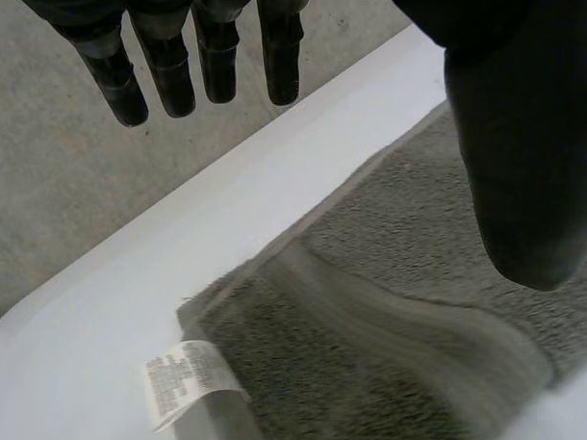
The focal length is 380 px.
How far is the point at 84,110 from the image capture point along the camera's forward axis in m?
0.563

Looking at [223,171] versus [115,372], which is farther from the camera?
[223,171]

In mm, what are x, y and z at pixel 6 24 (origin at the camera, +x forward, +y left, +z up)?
(501, 384, 261)

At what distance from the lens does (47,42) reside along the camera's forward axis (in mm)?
525

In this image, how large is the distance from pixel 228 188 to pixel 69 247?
29.2 cm

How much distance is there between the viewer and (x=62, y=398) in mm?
310

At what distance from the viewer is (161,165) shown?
2.071 feet

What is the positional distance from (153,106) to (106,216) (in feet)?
0.636

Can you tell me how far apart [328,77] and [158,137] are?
13.42 inches

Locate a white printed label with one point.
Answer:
(185,377)

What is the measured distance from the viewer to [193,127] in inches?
25.26

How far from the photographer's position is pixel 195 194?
0.564 m

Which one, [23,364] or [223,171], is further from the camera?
[223,171]

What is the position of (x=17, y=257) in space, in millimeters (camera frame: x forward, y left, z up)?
(569, 421, -58)

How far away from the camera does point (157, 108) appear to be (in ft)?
1.993

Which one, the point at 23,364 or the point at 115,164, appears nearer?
the point at 23,364

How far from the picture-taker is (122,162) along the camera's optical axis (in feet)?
1.981

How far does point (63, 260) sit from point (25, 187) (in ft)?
0.411
